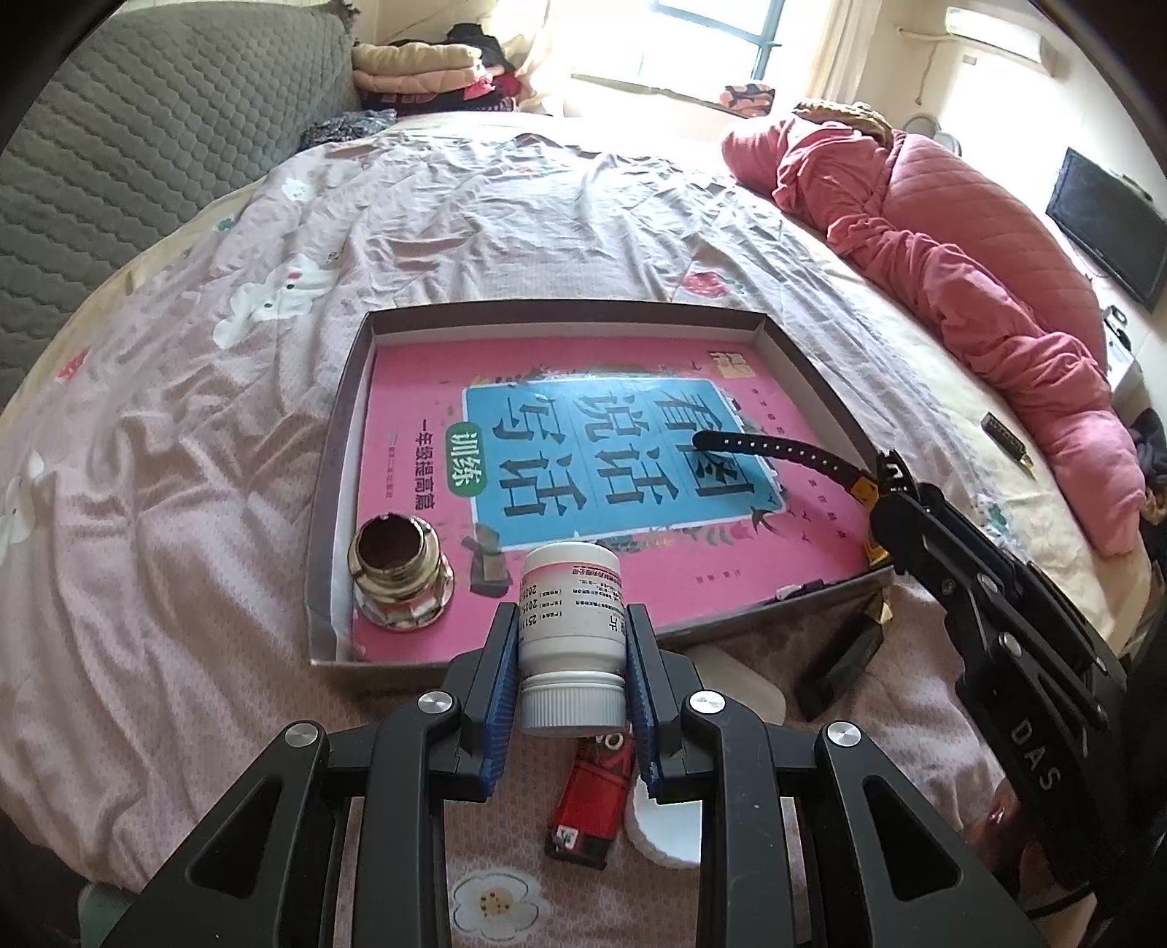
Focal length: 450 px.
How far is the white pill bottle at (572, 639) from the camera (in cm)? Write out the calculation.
Actual size ≈ 2.5 cm
Opposite edges: (519, 640), (626, 639)
Apparent size = √((626 - 519)² + (640 - 639)²) = 107 px
Distance from the camera = focal length × actual size / apparent size = 450 × 2.5 / 107 = 10.5 cm
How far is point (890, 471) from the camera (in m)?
0.124
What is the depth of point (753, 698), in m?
0.167
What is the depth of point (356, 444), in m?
0.218
